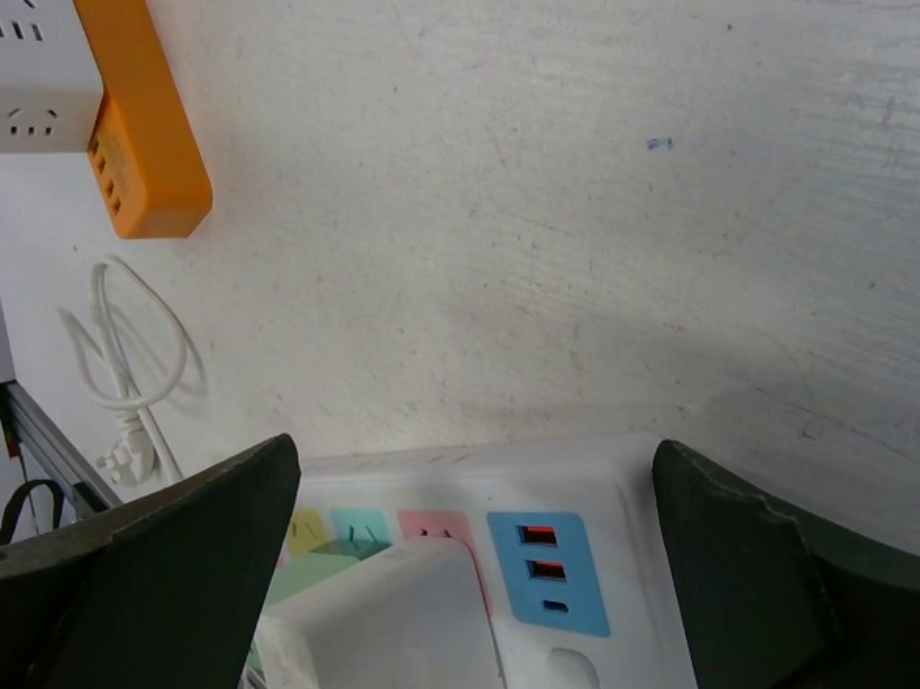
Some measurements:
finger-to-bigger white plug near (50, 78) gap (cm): 24.9
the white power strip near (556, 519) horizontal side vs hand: right
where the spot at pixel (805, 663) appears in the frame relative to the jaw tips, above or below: below
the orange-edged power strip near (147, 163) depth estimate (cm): 27.3
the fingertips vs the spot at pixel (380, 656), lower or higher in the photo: higher
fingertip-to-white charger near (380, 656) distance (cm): 5.7
